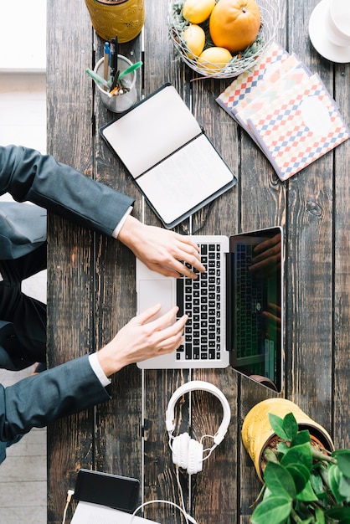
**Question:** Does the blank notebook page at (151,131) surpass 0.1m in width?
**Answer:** Yes

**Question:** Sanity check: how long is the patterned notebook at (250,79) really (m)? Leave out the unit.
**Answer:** 0.20

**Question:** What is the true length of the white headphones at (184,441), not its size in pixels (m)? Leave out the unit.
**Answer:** 0.21

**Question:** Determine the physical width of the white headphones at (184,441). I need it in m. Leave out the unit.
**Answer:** 0.14

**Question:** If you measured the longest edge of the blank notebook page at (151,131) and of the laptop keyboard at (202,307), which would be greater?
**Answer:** laptop keyboard

